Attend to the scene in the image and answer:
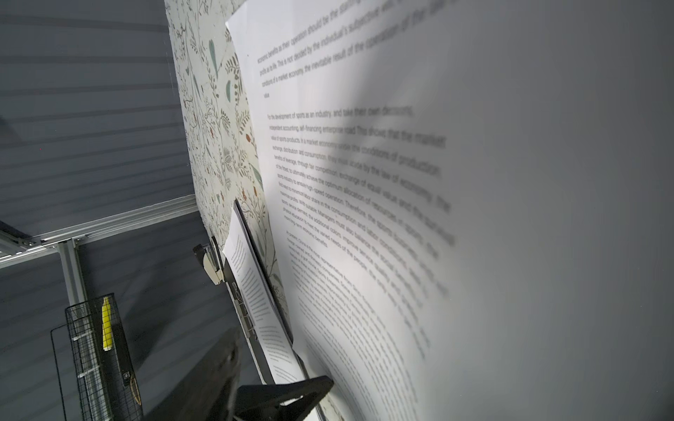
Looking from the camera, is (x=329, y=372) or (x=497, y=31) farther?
(x=329, y=372)

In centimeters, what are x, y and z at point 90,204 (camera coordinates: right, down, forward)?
(-67.7, -0.2, 68.0)

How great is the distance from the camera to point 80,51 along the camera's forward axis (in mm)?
380

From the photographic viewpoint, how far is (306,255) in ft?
0.577

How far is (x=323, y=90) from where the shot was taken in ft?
0.349

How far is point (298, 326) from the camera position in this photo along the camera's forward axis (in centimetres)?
24.7

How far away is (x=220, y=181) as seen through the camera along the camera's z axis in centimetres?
36.9

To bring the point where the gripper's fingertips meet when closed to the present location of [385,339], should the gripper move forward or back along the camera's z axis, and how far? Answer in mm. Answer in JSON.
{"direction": "forward", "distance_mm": 29}

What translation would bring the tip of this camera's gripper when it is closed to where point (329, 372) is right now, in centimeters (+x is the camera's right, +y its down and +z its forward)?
(0.5, 8.8, 11.3)

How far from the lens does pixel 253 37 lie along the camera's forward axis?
0.147 metres

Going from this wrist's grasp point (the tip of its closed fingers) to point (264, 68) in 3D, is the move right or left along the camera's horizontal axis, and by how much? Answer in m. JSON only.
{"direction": "left", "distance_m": 0.036}

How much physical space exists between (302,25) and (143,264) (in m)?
0.931

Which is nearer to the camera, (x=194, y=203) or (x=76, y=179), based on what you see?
(x=76, y=179)

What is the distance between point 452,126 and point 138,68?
1.918ft

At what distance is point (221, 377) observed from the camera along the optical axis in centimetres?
6.7

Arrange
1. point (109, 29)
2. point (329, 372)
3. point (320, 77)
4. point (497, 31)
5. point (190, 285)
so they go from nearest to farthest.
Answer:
point (497, 31), point (320, 77), point (329, 372), point (109, 29), point (190, 285)

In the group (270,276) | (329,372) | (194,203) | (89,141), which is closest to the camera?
(329,372)

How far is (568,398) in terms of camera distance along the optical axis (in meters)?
0.061

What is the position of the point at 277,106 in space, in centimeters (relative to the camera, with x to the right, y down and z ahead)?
(-3.0, -5.8, 14.6)

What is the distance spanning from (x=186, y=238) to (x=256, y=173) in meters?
0.793

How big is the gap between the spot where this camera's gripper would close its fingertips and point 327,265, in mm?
60

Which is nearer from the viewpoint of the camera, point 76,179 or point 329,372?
point 329,372

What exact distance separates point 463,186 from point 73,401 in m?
0.976

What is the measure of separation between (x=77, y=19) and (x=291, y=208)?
1.520ft

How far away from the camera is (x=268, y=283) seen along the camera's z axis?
29.9 cm

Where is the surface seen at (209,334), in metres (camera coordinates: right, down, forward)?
(-0.378, 0.394, 0.769)

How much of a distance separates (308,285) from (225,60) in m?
0.189
